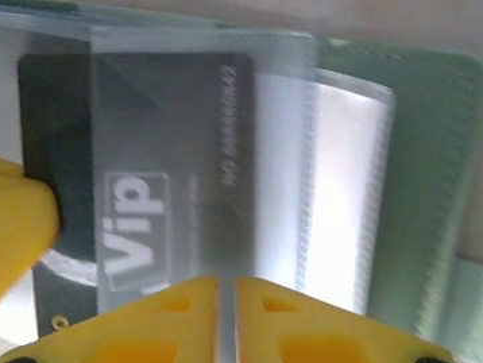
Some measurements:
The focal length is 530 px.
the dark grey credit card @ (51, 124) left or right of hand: Left
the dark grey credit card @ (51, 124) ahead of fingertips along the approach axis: 4 cm
